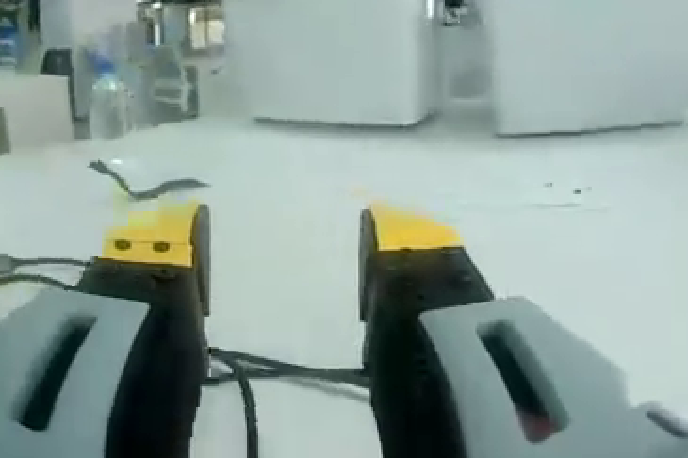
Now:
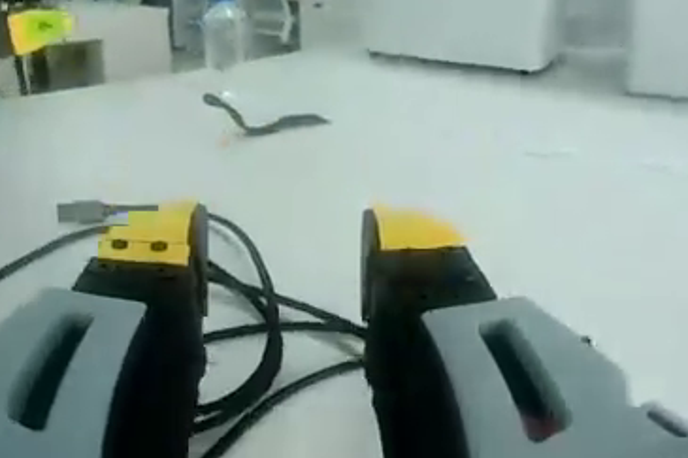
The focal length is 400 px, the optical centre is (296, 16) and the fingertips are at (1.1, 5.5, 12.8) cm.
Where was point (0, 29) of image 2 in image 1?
out of view
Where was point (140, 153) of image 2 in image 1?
[41, 214]
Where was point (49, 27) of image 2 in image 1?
out of view
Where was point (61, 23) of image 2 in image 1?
out of view
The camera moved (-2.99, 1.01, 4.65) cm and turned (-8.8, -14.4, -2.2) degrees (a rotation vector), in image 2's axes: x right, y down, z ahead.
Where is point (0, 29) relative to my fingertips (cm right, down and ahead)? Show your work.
Same point in image 1: out of view, so can't triangulate
Depth ≈ 20.9 cm
Right of the camera ≈ -19.3 cm
Down from the camera ≈ 0.8 cm
Offset = (right, down, depth) − fingertips = (-19.3, 0.8, 20.9) − (1.1, 5.5, 12.8) = (-20.4, -4.7, 8.1) cm
Would the fingertips close on that exact spot? no
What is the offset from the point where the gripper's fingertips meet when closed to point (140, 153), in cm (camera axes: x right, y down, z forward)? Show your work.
Same point in image 1: (41, 214)
Lens distortion: too large to triangulate
Depth ≈ 32.0 cm
Right of the camera ≈ -13.8 cm
Down from the camera ≈ 12.2 cm
Offset = (right, down, depth) − fingertips = (-13.8, 12.2, 32.0) − (1.1, 5.5, 12.8) = (-14.9, 6.7, 19.2) cm
Would the fingertips close on that exact spot? no
